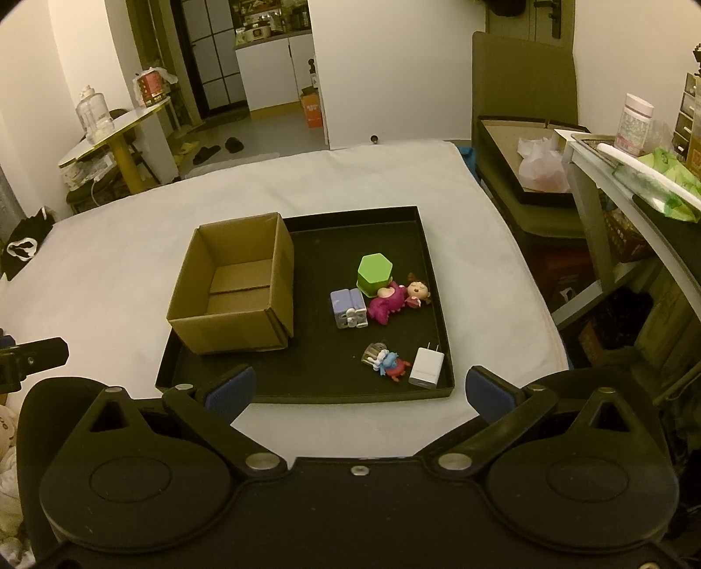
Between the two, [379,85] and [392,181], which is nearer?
[392,181]

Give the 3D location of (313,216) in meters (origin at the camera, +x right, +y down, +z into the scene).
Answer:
(-0.084, -0.136, 0.586)

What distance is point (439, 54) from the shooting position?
1339 millimetres

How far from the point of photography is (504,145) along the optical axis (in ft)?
2.40

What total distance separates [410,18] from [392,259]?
4.811 ft

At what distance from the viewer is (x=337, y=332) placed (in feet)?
1.50

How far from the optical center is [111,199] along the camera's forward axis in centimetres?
131.2

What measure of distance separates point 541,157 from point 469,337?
508 mm

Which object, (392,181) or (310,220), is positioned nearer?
(310,220)

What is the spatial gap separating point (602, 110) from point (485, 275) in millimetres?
753

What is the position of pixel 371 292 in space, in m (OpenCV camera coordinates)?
(0.018, 0.003, 0.473)

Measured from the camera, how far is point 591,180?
0.40 meters

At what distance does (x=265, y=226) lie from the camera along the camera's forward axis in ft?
1.67

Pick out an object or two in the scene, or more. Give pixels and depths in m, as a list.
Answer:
- black tray (307,390): 0.404 m
- white charger (426,368): 0.395 m
- pink doll (396,300): 0.457 m
- green hexagonal block (374,272): 0.461 m
- purple cube (348,309): 0.434 m
- empty open cardboard box (237,285): 0.521 m

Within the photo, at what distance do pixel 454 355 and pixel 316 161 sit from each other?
2.112 feet

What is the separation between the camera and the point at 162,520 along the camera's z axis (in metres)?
0.04

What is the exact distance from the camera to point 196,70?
8.210ft

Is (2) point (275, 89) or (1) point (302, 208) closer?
(1) point (302, 208)
